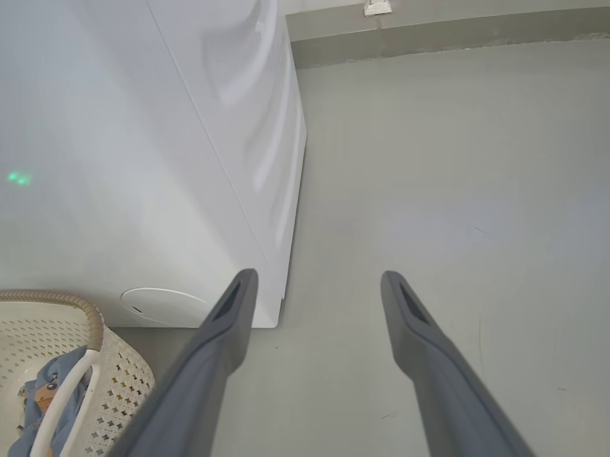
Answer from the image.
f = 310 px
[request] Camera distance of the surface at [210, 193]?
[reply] ~197 millimetres.
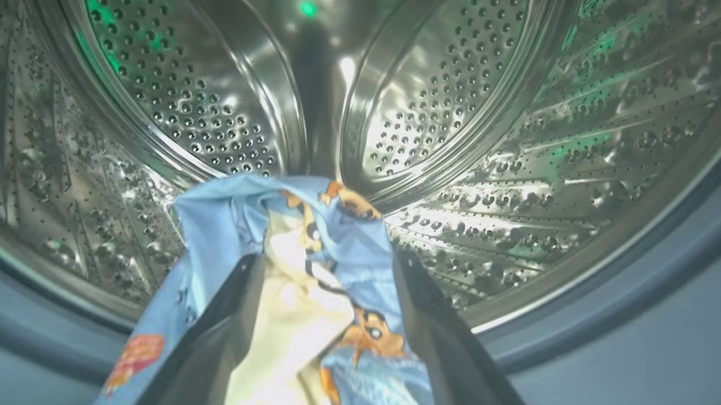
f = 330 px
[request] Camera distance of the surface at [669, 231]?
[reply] ~157 millimetres.
